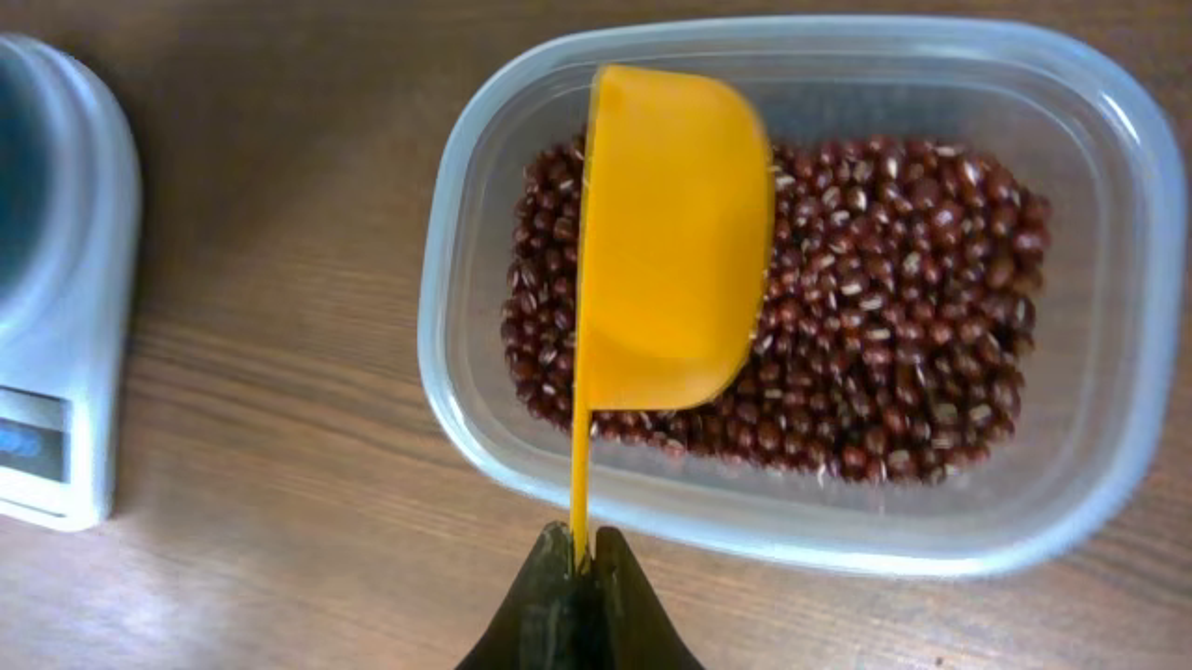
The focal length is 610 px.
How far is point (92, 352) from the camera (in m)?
0.267
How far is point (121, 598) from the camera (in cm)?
28.0
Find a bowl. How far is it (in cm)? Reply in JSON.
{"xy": [995, 84], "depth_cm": 12.7}
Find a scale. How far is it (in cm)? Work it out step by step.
Position in the image: (67, 157)
Opposite edges: (69, 58), (69, 529)
Size in pixels = 529 - 58 = 471 px
Actual size ≈ 21.6 cm
Depth = focal length · actual size / size in pixels = 610 · 21.6 / 471 = 28.0 cm
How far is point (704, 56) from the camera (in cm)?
14.5
